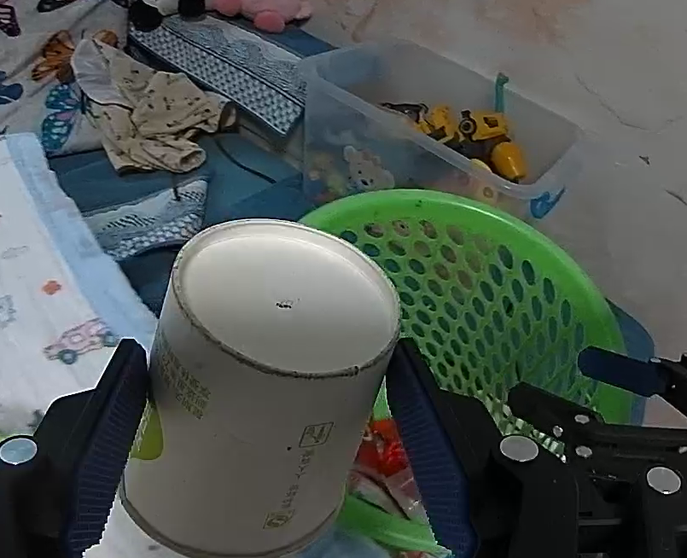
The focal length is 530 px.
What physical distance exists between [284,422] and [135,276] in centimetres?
68.3

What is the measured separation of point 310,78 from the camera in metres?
0.765

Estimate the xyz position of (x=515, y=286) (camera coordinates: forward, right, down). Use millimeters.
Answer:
(420, 143, 8)

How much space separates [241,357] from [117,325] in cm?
25.2

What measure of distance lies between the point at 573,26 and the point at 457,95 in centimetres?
26.7

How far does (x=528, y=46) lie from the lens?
0.820 meters

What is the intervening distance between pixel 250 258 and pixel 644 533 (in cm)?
9.7

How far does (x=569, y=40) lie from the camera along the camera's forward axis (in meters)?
0.767

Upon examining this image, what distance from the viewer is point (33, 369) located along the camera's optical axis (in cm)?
27.6

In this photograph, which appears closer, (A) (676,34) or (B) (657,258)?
(A) (676,34)

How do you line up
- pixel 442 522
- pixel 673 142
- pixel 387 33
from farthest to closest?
pixel 387 33 → pixel 673 142 → pixel 442 522

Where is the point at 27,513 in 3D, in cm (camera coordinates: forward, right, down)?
(6.3, -4.5, 3.7)

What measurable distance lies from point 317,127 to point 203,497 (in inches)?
30.91

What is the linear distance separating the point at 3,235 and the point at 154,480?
31.8 centimetres

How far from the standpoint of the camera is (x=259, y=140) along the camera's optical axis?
102.9 centimetres

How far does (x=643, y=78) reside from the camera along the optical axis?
717mm

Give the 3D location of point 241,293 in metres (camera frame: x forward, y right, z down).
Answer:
(0.109, -0.021, 0.003)

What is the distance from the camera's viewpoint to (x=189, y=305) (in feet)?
0.336

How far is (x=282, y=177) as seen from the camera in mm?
974

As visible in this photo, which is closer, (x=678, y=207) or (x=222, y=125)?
(x=678, y=207)

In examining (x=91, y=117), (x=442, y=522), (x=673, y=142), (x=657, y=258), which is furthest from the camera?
(x=91, y=117)

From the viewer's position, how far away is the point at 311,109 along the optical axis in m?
0.823
